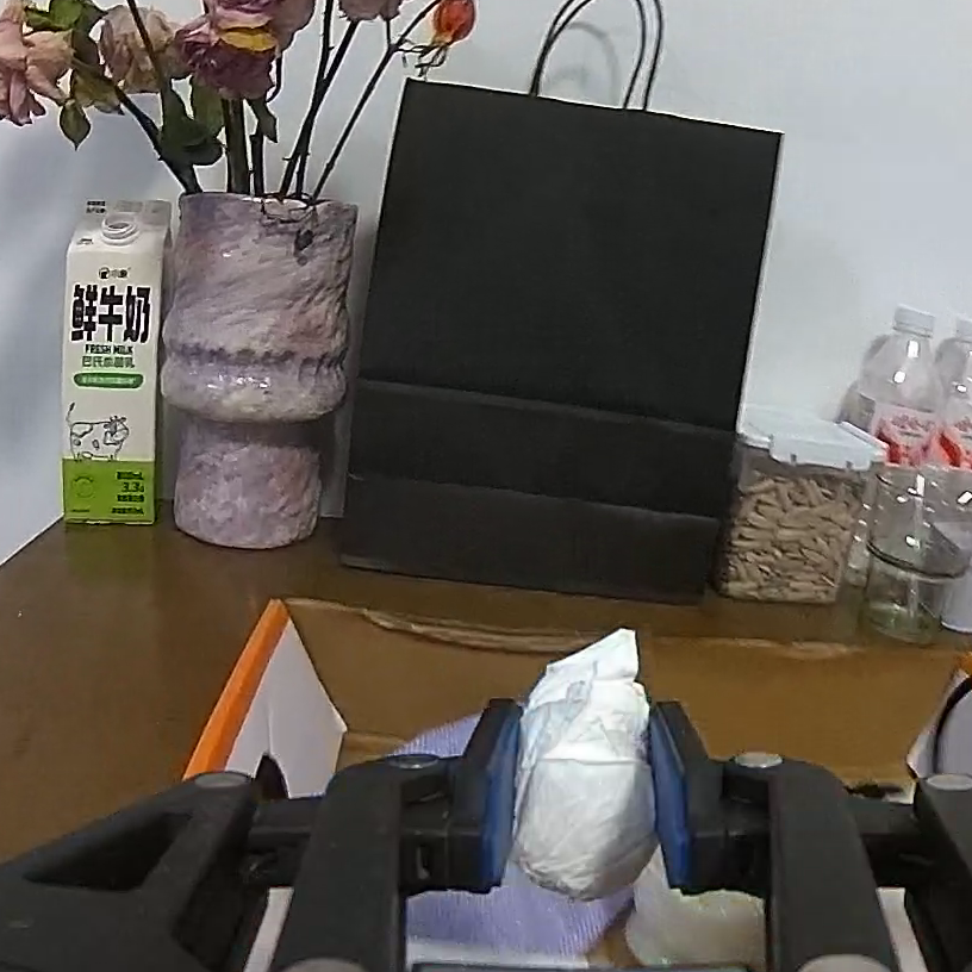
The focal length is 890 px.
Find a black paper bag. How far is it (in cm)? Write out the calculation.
Pixel: (560, 374)
Opposite edges: (521, 588), (586, 104)
Apparent size = sqrt((586 - 521)^2 + (588 - 104)^2) = 488 px
Actual size: about 33.2 cm
Depth = focal length * actual size / apparent size = 890 * 33.2 / 488 = 60.5 cm
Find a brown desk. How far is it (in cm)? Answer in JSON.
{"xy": [0, 684], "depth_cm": 37.7}
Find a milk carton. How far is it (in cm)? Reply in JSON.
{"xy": [116, 374], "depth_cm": 56.7}
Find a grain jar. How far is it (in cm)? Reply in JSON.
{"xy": [792, 517], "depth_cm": 63.1}
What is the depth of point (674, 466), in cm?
60.5
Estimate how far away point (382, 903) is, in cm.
7.1
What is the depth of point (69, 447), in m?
0.570
